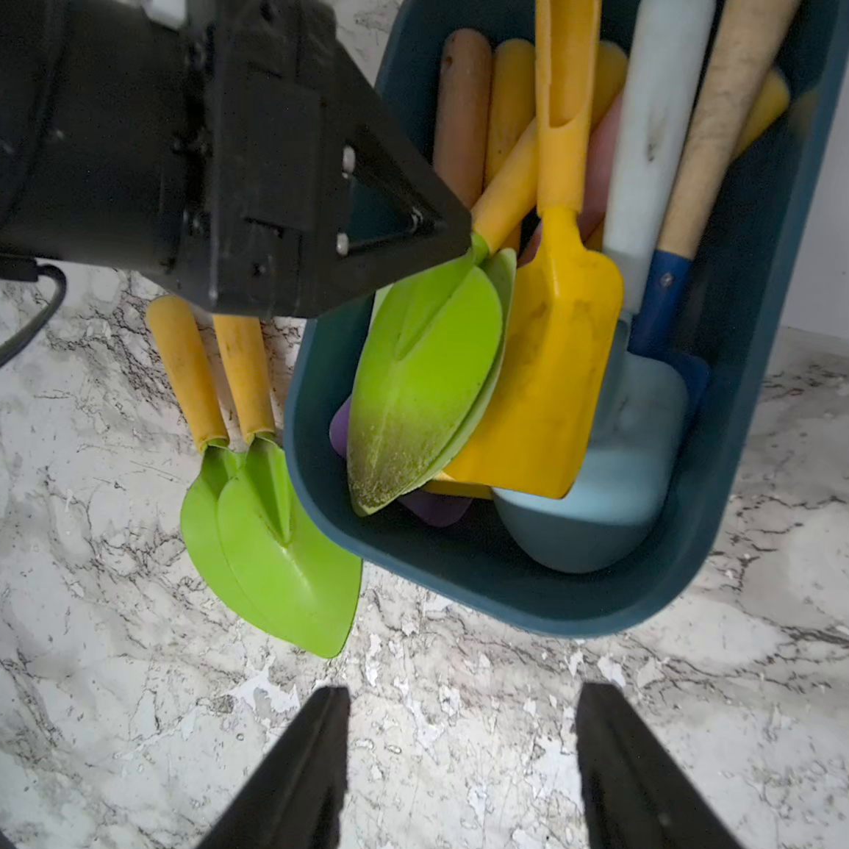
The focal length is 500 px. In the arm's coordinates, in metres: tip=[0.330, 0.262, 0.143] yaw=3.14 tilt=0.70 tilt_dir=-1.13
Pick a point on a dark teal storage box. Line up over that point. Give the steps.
Dark teal storage box: pixel (469, 561)
Spot straight below the gripper: (523, 643)
Offset right in the image: about -0.025 m
Offset up in the image: about 0.021 m
Image right, in the arm's axes = (cos(yaw), sin(yaw)) = (cos(3.14), sin(3.14)) = (-1.000, 0.002)
Image up, in the arm's axes = (-sin(yaw), cos(yaw)) = (-0.002, -1.000)
Move = offset right * image right + offset up * image up = -0.025 * (-1.000, 0.002) + 0.021 * (-0.002, -1.000) = (0.025, -0.021) m
Target = tip + move = (0.330, 0.262) + (0.025, -0.021) = (0.355, 0.241) m
Distance to move = sqrt(0.025^2 + (-0.021)^2) = 0.033 m
Lined up to begin with (within 0.02 m)? 0.033 >= 0.02, so no
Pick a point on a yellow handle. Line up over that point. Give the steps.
Yellow handle: pixel (170, 320)
Spot straight below the gripper: (523, 643)
Offset right in the image: about -0.216 m
Offset up in the image: about 0.144 m
Image right, in the arm's axes = (cos(yaw), sin(yaw)) = (cos(3.14), sin(3.14)) = (-1.000, 0.002)
Image up, in the arm's axes = (-sin(yaw), cos(yaw)) = (-0.002, -1.000)
Move = offset right * image right + offset up * image up = -0.216 * (-1.000, 0.002) + 0.144 * (-0.002, -1.000) = (0.216, -0.144) m
Target = tip + move = (0.330, 0.262) + (0.216, -0.144) = (0.546, 0.118) m
Distance to move = sqrt(0.216^2 + (-0.144)^2) = 0.260 m
Lined up to begin with (within 0.02 m)? 0.260 >= 0.02, so no
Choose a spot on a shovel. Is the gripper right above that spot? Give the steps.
Shovel: pixel (297, 574)
Spot straight below the gripper: (523, 643)
Offset right in the image: about -0.123 m
Offset up in the image: about 0.011 m
Image right, in the arm's axes = (cos(yaw), sin(yaw)) = (cos(3.14), sin(3.14)) = (-1.000, 0.002)
Image up, in the arm's axes = (-sin(yaw), cos(yaw)) = (-0.002, -1.000)
Move = offset right * image right + offset up * image up = -0.123 * (-1.000, 0.002) + 0.011 * (-0.002, -1.000) = (0.123, -0.011) m
Target = tip + move = (0.330, 0.262) + (0.123, -0.011) = (0.453, 0.251) m
Distance to move = sqrt(0.123^2 + (-0.011)^2) = 0.123 m
Lined up (within 0.02 m)? 0.123 >= 0.02, so no
